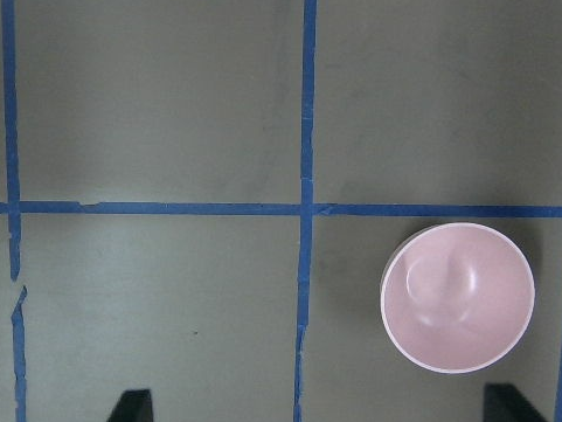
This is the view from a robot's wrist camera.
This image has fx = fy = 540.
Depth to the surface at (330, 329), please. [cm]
about 47.3 cm
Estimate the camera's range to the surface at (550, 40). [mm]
about 448 mm
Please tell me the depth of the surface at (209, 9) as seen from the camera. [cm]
about 43.4 cm
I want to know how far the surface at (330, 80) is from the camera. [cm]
about 44.5 cm
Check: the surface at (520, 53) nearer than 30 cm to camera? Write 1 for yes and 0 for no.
0
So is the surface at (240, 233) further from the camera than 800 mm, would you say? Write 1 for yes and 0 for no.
0
